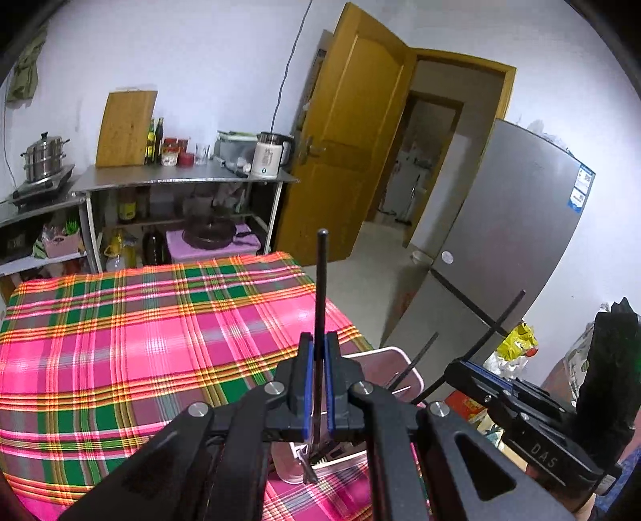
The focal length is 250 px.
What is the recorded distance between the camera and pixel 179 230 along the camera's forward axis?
1.28 meters

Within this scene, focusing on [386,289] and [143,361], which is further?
[386,289]

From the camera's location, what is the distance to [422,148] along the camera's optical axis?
10.104 feet

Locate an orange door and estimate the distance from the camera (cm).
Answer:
(353, 140), 145.9 cm

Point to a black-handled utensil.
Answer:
(321, 289)

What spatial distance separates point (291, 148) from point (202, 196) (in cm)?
61.3

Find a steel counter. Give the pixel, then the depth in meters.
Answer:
(180, 178), 0.915 meters

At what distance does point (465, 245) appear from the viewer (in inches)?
35.28

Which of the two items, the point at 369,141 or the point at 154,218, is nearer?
the point at 154,218

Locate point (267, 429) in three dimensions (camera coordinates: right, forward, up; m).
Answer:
(-0.016, 0.066, -0.048)

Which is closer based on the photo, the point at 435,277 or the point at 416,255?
the point at 435,277

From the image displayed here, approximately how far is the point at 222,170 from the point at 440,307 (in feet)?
4.21

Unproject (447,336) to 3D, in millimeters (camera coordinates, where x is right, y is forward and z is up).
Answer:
(608, 1009, -285)

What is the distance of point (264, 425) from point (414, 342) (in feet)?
4.14

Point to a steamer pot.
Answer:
(42, 158)

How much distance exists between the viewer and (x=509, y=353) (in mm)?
903

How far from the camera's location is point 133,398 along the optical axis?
0.752 ft

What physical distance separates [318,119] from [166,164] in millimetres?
892

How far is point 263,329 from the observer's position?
414 millimetres

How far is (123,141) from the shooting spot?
0.87m

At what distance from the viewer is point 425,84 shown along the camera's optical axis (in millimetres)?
2129

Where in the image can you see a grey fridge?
(513, 225)
